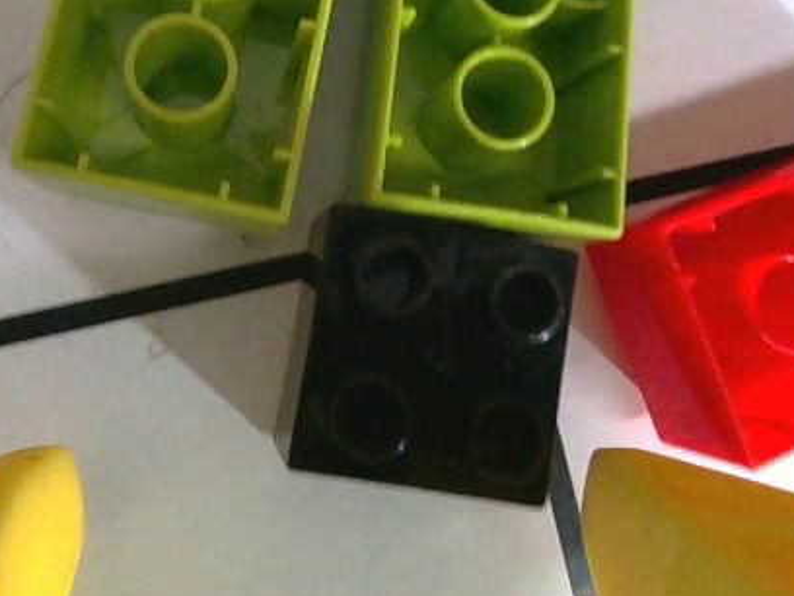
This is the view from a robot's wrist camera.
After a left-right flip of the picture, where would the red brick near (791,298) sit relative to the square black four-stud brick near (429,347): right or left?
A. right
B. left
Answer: B
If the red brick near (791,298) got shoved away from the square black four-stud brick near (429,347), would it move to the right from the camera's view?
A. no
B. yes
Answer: B
